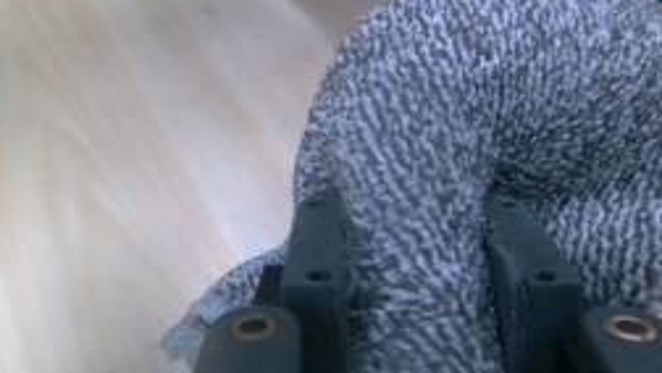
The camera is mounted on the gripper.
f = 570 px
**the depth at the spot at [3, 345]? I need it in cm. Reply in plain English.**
Somewhere near 19.0cm.

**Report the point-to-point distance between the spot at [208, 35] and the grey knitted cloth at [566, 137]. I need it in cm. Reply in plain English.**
It's about 18.1cm.

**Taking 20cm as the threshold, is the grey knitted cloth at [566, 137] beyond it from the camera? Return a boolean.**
false

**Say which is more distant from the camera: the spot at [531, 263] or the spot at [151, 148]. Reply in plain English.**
My answer is the spot at [151, 148].

